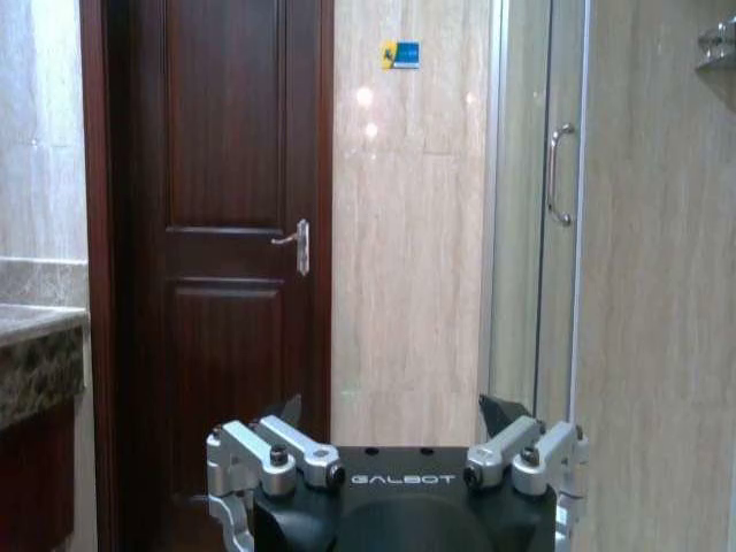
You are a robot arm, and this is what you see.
Prompt: What distance is the small blue-and-yellow sign at column 400, row 54 from the camera at?
Response: 1.25 m

Prompt: quick q: the point at column 659, row 228 under 3 m from the cam? Answer yes or no.
Response: Yes

Prompt: So how far away from us is the point at column 330, row 123 in this picture?
Response: 1.23 m

Prompt: Distance of the point at column 276, row 117 from camera < 0.6 m? Answer yes or no.
Response: No

Prompt: I want to know how far the point at column 694, row 212 is from the camera.
Response: 1.26 m

Prompt: I'm wondering how far the small blue-and-yellow sign at column 400, row 54 is from the point at column 276, row 117.
Response: 0.47 m

Prompt: how far the point at column 687, row 99 from the point at column 330, row 123
Response: 1.20 m

